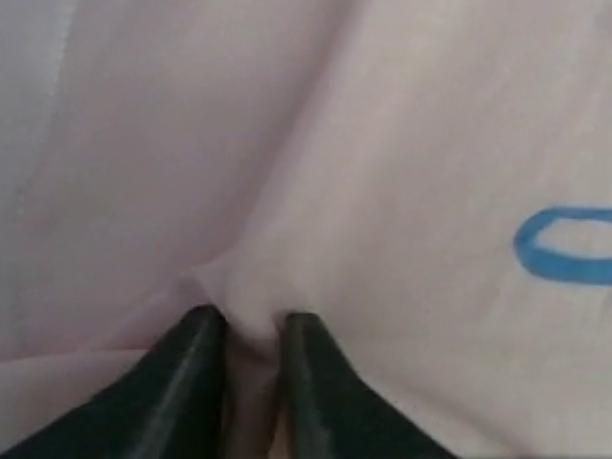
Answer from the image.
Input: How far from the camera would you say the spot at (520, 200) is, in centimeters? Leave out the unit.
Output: 19.5
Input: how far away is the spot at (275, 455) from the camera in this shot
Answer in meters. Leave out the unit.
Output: 0.137
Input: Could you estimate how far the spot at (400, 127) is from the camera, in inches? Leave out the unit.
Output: 7.0
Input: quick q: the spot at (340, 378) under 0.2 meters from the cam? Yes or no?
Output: Yes.
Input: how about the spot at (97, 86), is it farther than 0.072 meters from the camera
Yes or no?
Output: Yes.
